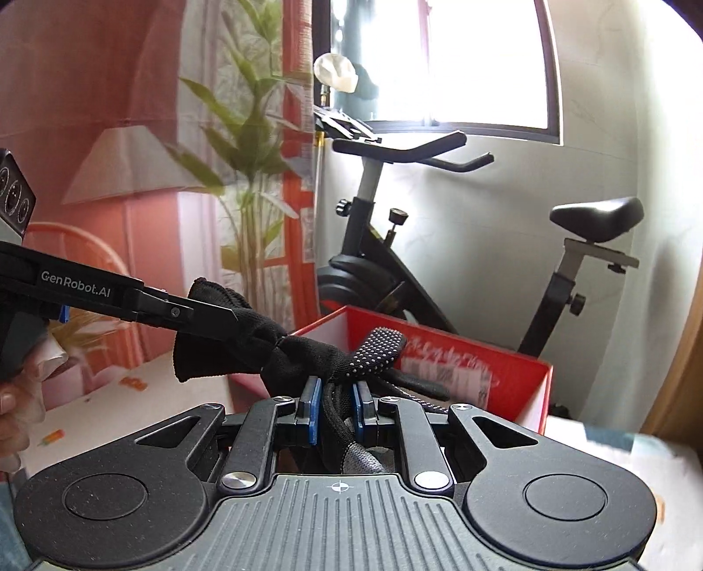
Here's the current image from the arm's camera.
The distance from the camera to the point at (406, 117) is 116 cm.
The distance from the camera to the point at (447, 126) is 105 cm.
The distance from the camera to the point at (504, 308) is 101 cm.
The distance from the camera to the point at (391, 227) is 98 cm.
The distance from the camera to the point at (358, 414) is 11 cm.
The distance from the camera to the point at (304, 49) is 65 cm.
